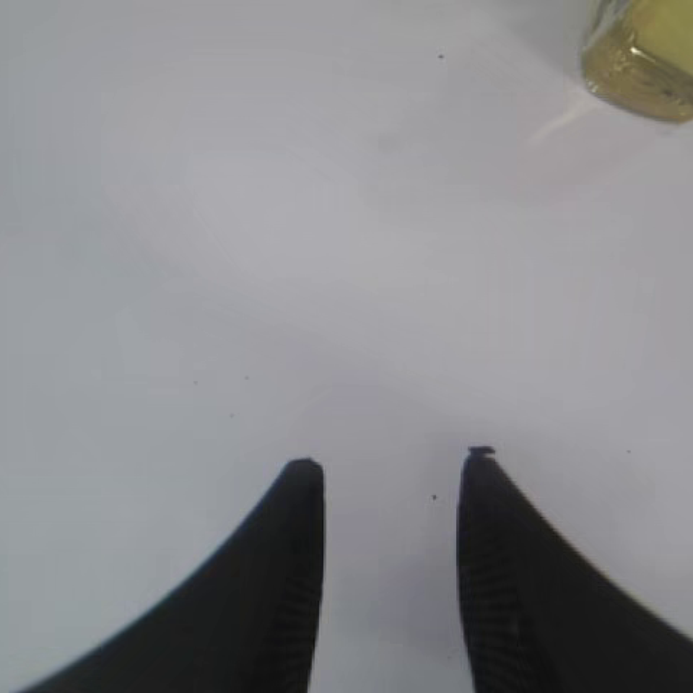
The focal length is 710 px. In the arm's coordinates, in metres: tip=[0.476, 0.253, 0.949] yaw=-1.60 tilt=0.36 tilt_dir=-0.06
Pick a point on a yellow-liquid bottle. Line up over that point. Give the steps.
Yellow-liquid bottle: at (664, 58)
Spot straight below the gripper: (381, 391)
Offset right in the image ≈ 0.104 m
Offset up in the image ≈ 0.129 m
Image right, in the arm's axes = (cos(yaw), sin(yaw)) = (cos(-1.60), sin(-1.60)) = (-0.029, -1.000)
Image up, in the arm's axes = (-sin(yaw), cos(yaw)) = (1.000, -0.029)
Move = offset right * image right + offset up * image up = 0.104 * (-0.029, -1.000) + 0.129 * (1.000, -0.029) = (0.126, -0.108) m
Target = tip + move = (0.476, 0.253) + (0.126, -0.108) = (0.602, 0.145) m
Distance to move = sqrt(0.126^2 + (-0.108)^2) = 0.166 m
Lined up before moving (within 0.02 m)? 0.166 >= 0.02, so no
